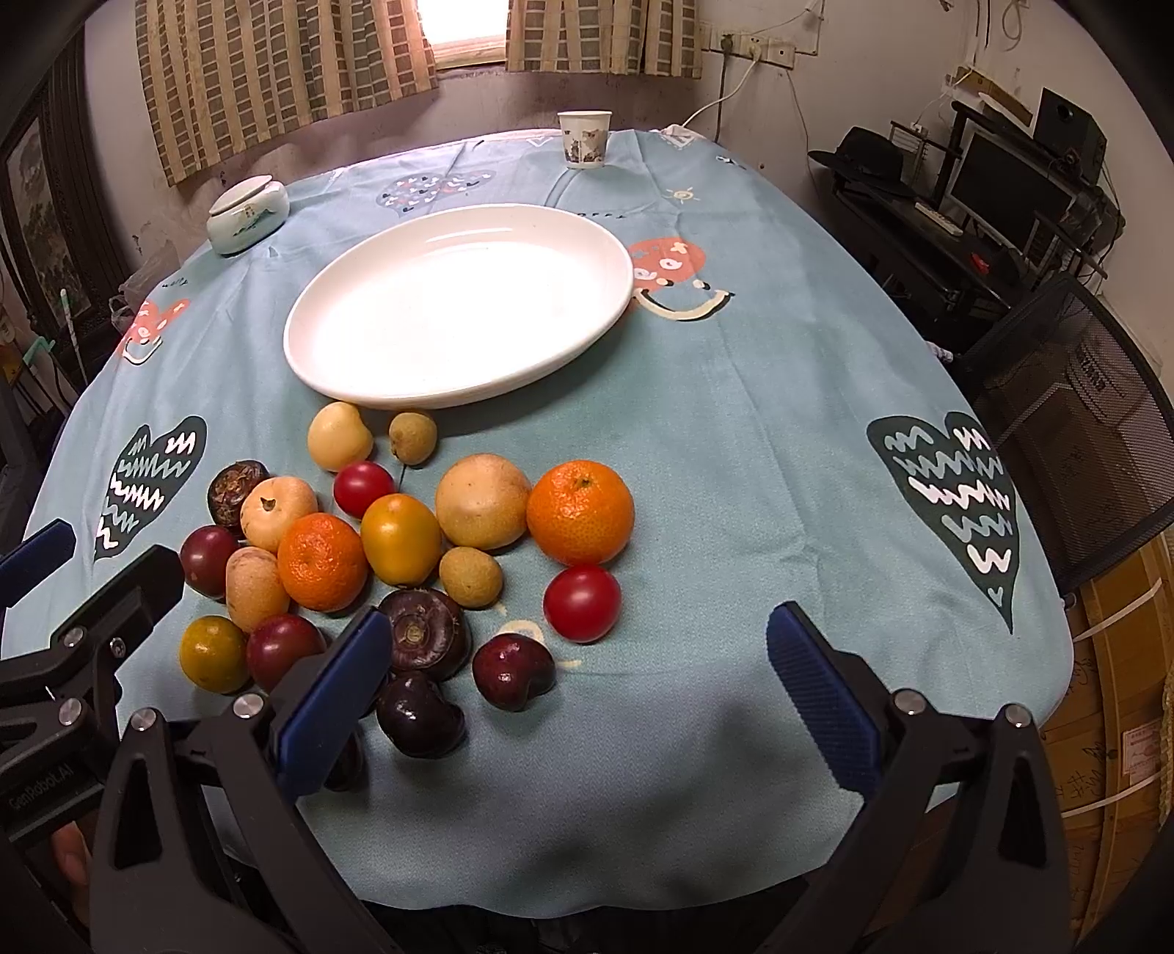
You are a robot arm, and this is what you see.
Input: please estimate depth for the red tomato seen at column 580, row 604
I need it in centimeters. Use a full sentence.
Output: The distance from the camera to the red tomato seen at column 580, row 604 is 17.1 centimeters.
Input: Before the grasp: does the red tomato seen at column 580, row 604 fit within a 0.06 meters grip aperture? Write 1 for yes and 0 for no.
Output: 1
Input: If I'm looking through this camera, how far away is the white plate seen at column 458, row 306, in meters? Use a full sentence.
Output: Seen from the camera, the white plate seen at column 458, row 306 lies at a depth of 0.310 meters.
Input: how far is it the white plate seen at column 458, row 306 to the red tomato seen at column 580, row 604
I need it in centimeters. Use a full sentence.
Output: The white plate seen at column 458, row 306 and the red tomato seen at column 580, row 604 are 24.3 centimeters apart.
